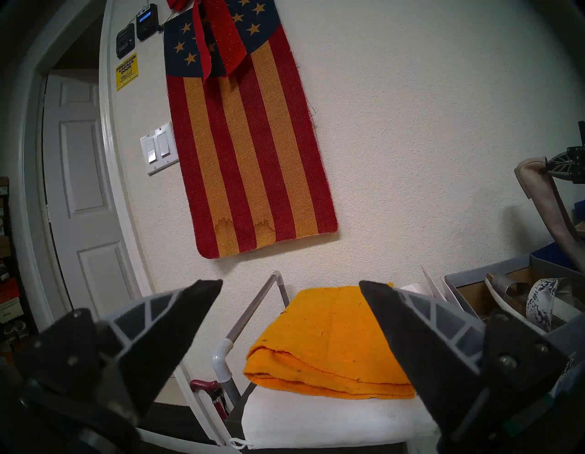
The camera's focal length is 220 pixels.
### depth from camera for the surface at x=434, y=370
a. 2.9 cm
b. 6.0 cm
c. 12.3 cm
b

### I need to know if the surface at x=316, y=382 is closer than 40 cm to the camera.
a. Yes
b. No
a

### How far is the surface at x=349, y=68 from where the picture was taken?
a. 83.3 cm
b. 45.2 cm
b

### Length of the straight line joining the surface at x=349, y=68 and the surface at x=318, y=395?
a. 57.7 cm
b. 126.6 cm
a

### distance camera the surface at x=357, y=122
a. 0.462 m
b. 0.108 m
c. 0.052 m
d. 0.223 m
a

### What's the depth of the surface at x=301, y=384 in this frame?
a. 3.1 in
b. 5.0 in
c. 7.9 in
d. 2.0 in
c

